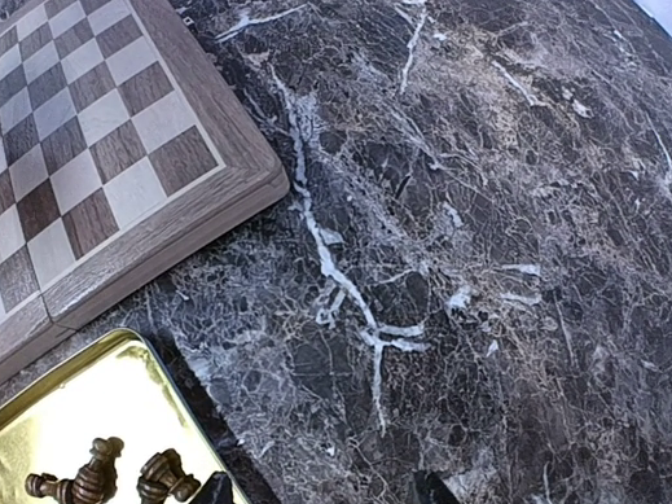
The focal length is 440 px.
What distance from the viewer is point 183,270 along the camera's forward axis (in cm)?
22.9

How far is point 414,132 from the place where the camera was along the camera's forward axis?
254mm

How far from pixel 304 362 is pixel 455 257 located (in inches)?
3.75

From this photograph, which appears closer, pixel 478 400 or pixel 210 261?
pixel 478 400

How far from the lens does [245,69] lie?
0.272 meters

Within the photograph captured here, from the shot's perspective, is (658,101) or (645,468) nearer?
(645,468)

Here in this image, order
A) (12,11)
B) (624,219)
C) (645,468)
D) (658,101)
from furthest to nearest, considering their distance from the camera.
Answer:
(12,11) > (658,101) > (624,219) > (645,468)

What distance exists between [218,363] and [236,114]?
0.420ft

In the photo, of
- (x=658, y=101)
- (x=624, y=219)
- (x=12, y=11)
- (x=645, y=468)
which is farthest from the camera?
(x=12, y=11)

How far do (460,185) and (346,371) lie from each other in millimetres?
120

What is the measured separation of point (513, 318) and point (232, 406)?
15.1 centimetres

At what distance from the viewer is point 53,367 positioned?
212 millimetres

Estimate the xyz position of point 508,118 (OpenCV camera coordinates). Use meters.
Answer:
(0.109, -0.084, 0.258)

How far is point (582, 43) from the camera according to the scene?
0.282 metres

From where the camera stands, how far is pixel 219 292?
0.226 m

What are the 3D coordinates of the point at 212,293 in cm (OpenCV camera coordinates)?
(-6.4, 2.1, 22.6)

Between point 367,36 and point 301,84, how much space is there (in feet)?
0.202

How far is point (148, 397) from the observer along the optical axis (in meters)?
0.206

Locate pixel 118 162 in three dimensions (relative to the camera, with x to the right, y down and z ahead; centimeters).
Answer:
(-11.7, -4.9, 21.7)

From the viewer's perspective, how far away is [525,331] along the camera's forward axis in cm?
21.7

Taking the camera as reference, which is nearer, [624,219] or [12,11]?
[624,219]

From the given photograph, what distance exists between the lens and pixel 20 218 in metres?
0.211

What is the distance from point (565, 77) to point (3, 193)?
38.0 cm
